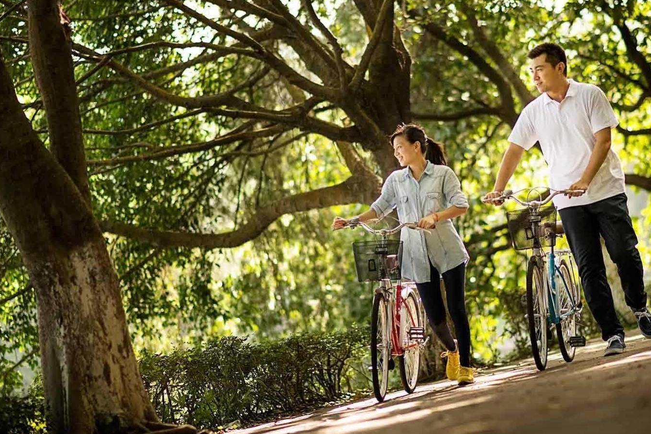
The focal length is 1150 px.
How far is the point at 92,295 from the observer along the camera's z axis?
29.2ft

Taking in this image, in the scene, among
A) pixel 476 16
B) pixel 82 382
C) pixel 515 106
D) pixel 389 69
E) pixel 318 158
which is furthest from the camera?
pixel 318 158

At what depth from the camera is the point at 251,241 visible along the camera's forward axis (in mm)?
19959

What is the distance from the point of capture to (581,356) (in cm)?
1086

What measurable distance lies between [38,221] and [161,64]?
316 inches

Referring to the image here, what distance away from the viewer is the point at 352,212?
27834 millimetres

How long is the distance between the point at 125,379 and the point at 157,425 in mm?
430

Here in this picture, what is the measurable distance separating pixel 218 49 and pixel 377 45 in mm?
1874

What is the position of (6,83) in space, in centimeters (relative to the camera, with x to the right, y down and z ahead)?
(-247, -104, 903)

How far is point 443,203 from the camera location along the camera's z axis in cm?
1034

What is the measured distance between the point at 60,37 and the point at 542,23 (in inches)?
562

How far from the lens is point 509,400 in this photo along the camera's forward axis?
6913 mm

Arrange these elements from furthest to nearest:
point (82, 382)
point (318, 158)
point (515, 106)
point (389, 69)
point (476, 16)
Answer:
1. point (318, 158)
2. point (515, 106)
3. point (476, 16)
4. point (389, 69)
5. point (82, 382)

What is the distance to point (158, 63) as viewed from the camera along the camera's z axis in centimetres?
1649

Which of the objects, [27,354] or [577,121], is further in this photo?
[27,354]

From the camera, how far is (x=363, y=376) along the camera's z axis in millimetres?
14264

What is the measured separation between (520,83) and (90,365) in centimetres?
1385

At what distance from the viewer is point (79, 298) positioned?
8.85 metres

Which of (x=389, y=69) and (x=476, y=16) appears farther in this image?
(x=476, y=16)

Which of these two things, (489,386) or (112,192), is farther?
(112,192)

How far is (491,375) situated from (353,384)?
337 inches

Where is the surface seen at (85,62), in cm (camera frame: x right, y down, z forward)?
(-316, -204, 1526)

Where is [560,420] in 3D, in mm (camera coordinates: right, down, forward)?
(1085, 941, 5291)
